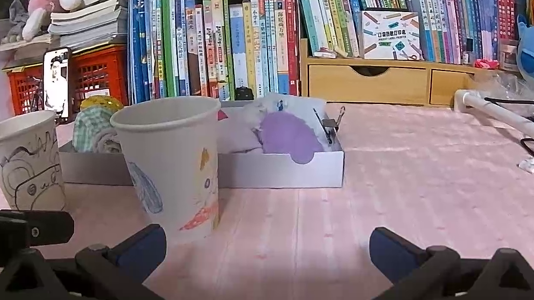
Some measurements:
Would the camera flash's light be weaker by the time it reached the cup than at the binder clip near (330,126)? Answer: No.
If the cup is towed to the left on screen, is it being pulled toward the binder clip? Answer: No.
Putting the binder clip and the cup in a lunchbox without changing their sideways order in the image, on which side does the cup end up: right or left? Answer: Left.
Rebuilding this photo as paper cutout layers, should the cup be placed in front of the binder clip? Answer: Yes.
